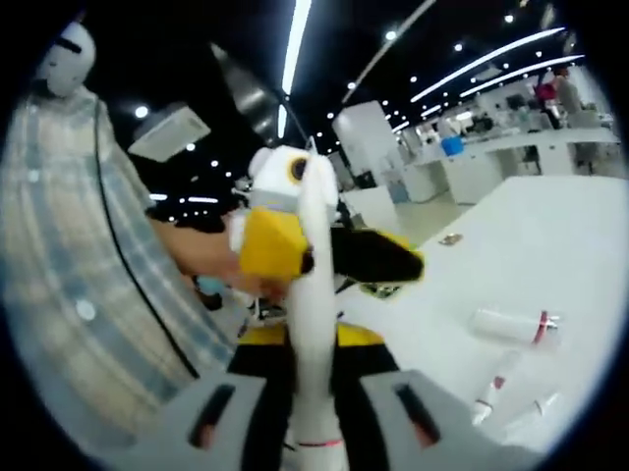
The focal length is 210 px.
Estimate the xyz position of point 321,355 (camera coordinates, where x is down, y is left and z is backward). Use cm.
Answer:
(5.5, -0.3, -7.9)

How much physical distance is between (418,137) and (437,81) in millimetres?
1746

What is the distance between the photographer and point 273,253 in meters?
0.067

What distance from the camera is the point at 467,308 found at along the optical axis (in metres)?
0.265

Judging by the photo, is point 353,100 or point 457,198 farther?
point 353,100

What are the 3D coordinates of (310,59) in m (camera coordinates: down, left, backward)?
(-2.543, 0.058, -2.208)

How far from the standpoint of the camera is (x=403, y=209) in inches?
139.43

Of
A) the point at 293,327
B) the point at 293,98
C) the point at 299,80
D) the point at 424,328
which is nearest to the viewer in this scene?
the point at 293,327

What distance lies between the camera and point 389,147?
409.2 cm

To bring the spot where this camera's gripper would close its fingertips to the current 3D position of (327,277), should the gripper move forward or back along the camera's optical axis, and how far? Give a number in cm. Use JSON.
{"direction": "back", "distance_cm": 3.8}

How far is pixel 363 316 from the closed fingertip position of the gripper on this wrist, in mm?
315

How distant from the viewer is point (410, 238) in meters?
2.307

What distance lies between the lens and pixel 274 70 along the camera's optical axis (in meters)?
2.157

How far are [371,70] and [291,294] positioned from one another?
4348 millimetres

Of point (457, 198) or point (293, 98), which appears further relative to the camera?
point (293, 98)

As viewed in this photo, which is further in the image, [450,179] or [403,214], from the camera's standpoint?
[403,214]

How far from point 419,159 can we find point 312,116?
262.6 centimetres

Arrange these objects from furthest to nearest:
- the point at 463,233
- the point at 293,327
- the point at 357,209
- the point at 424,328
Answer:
the point at 357,209
the point at 463,233
the point at 424,328
the point at 293,327

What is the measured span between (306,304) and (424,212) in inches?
129.92

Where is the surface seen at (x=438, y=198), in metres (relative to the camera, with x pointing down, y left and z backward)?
(-0.605, -2.219, -3.138)

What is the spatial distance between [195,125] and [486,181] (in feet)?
12.427

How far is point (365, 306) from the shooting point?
43.4cm

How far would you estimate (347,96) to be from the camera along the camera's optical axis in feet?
12.255

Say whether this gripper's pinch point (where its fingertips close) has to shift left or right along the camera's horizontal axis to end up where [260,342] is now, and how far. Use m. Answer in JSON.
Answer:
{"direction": "left", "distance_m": 0.035}

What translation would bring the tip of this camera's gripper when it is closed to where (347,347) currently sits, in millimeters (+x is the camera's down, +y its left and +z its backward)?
(-6, -3, 50)

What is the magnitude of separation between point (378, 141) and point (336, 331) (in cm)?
470.8

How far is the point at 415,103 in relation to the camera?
439.7cm
